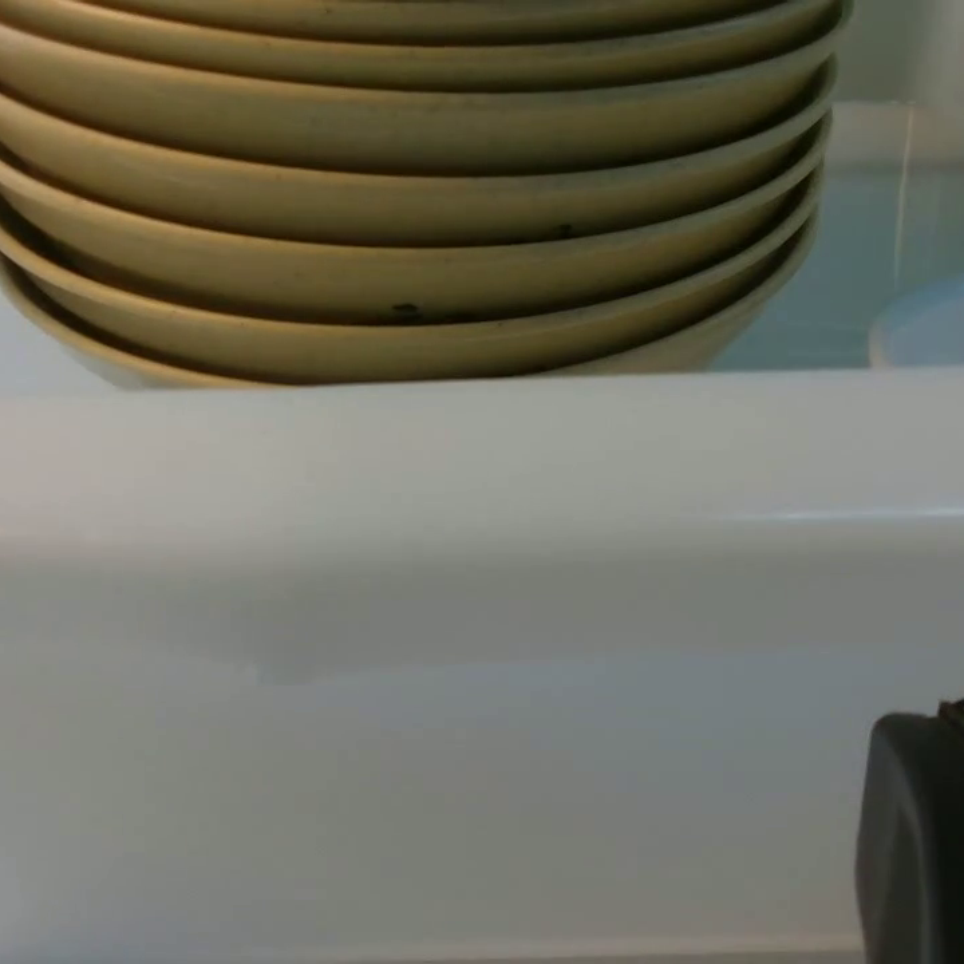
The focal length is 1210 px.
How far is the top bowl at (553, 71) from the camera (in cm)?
22.2
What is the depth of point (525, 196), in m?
0.214
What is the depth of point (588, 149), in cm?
21.6
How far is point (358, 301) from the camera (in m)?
0.224
